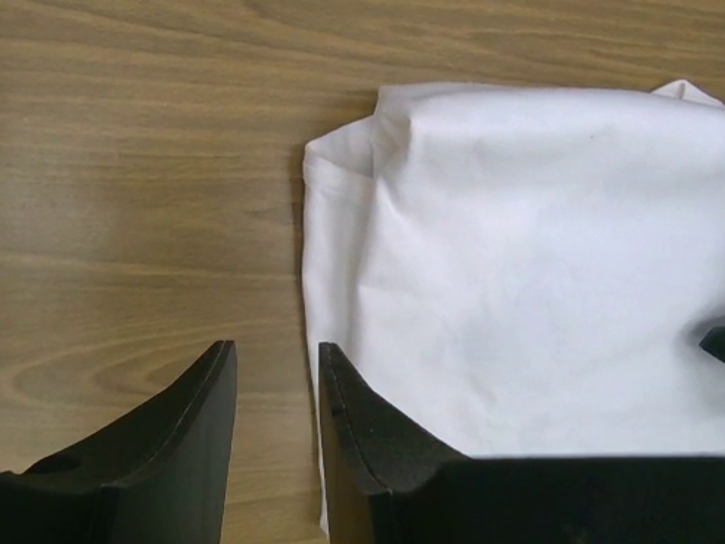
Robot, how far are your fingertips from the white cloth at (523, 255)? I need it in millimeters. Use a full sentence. The straight-line distance between the gripper tips and the white cloth is 174 mm.
